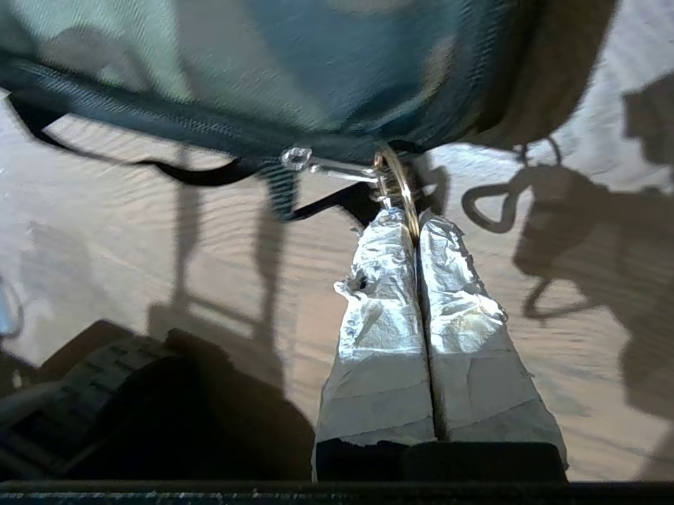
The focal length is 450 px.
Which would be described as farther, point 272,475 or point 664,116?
point 272,475

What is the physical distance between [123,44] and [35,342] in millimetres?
577

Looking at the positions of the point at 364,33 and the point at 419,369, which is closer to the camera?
the point at 419,369

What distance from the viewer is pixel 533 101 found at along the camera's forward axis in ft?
0.83

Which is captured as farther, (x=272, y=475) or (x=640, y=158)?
(x=272, y=475)

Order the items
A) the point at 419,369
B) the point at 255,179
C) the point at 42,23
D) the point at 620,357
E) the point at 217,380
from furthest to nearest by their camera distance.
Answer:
1. the point at 217,380
2. the point at 255,179
3. the point at 620,357
4. the point at 42,23
5. the point at 419,369

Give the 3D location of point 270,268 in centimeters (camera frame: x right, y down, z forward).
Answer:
(-5.4, 1.4, 38.0)

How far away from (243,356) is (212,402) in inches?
3.33

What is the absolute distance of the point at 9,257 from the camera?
0.56 meters

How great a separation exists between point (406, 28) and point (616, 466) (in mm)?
325

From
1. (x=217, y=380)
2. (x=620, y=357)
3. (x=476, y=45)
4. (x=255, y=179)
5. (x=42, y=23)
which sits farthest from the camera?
(x=217, y=380)

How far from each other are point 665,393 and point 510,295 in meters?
0.11

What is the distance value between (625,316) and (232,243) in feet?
0.97

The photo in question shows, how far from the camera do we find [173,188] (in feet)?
1.31

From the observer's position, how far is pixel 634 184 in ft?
0.79

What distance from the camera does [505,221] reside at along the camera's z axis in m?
0.28

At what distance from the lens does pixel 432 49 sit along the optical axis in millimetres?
128

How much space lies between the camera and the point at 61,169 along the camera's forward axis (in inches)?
18.05

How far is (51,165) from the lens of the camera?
46.4 centimetres

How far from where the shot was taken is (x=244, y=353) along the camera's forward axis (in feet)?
1.41

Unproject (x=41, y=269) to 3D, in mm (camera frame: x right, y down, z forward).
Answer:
(-333, 20, 539)

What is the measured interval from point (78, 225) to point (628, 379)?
503 mm

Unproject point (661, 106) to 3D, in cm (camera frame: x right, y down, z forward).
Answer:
(17.2, -7.7, 22.5)
